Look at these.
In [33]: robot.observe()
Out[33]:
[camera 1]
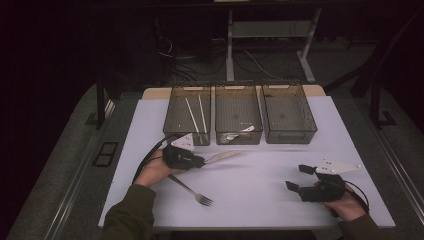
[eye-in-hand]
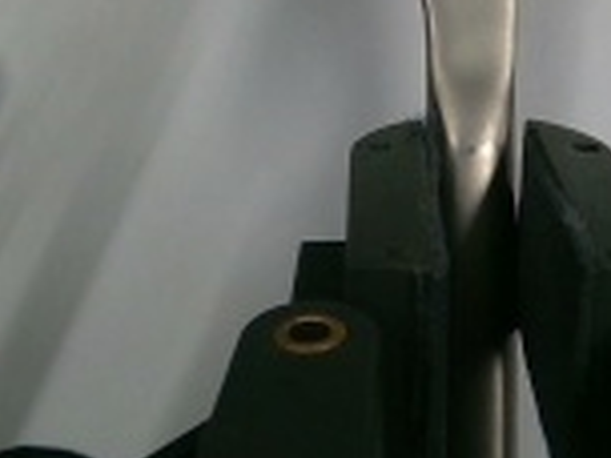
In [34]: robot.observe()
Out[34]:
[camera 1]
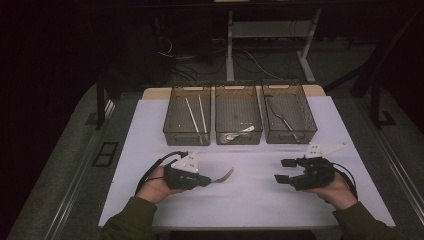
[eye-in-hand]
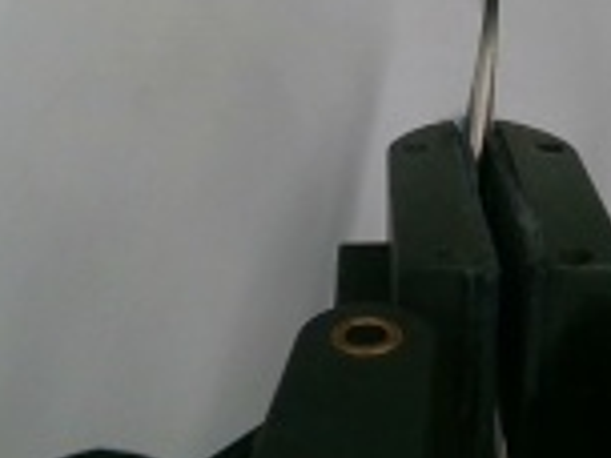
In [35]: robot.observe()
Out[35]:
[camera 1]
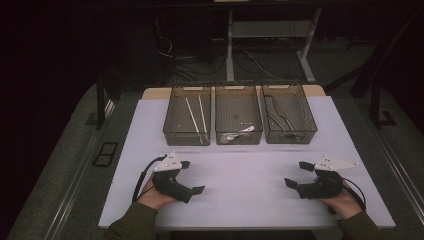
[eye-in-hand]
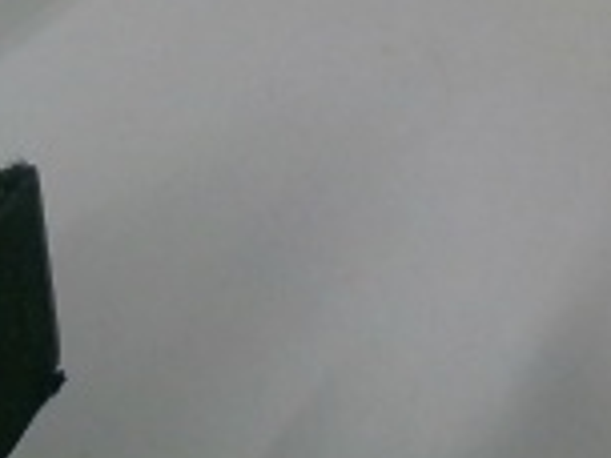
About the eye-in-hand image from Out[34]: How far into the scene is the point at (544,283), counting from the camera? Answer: approximately 7.5 centimetres
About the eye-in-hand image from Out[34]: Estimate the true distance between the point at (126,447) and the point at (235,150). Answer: approximately 5.6 centimetres
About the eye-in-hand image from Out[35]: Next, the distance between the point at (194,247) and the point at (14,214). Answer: approximately 8.3 centimetres
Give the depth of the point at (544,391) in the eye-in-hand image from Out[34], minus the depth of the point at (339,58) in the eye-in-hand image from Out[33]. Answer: -7.1 centimetres
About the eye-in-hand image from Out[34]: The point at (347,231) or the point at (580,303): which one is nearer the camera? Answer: the point at (580,303)
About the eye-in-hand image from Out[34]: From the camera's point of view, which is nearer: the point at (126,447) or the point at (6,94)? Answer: the point at (126,447)
